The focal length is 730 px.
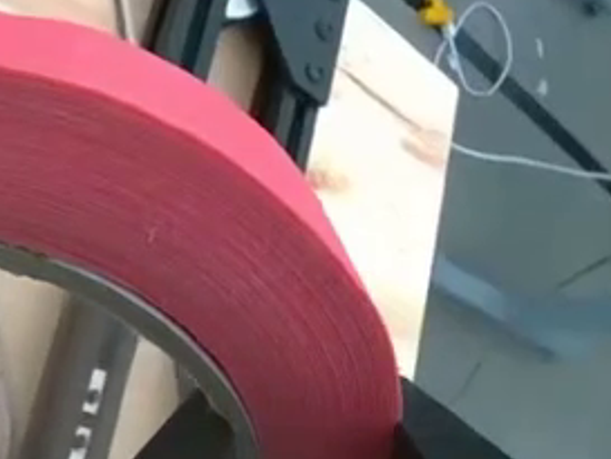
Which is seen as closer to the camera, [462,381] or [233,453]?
[233,453]

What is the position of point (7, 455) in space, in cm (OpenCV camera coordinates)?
(-9.3, 7.0, 21.3)

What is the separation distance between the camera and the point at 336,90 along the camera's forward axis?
0.34 meters

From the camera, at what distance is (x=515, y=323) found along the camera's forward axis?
204.3 centimetres

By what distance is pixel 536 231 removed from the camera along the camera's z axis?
2265 mm

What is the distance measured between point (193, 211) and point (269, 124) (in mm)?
216

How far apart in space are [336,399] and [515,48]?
235.0cm

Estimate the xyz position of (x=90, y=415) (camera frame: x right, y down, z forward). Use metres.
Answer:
(-0.069, 0.059, 0.222)

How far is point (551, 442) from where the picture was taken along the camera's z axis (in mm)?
2217

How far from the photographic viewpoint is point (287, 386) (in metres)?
0.09

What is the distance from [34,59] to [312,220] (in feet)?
0.11

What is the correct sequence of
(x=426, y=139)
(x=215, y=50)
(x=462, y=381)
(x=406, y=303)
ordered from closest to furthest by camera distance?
1. (x=215, y=50)
2. (x=406, y=303)
3. (x=426, y=139)
4. (x=462, y=381)

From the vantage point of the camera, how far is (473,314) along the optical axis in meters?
1.97

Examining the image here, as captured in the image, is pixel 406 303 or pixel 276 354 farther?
pixel 406 303

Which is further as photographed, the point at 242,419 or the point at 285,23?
the point at 285,23

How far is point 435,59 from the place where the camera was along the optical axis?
6.469ft

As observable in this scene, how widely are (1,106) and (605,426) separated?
2694 mm

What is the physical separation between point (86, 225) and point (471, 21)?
2184 mm

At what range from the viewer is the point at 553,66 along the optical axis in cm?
245.3

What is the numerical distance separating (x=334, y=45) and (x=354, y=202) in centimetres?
7.1

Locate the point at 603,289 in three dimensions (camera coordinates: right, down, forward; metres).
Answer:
(0.991, 0.210, 2.549)

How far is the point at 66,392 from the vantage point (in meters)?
0.22

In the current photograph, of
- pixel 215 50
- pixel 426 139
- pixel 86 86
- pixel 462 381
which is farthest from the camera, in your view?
pixel 462 381
